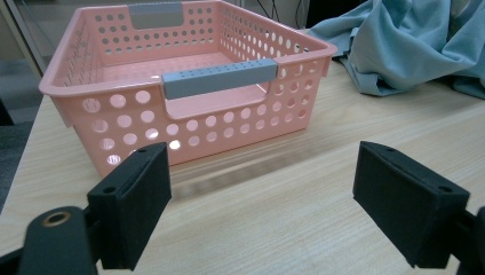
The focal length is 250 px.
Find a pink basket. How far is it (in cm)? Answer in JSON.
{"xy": [145, 84], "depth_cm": 14.6}
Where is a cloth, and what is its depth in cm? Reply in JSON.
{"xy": [408, 42], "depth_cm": 27.2}
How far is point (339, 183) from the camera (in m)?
0.20
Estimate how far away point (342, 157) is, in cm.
22.1
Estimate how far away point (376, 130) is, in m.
0.26
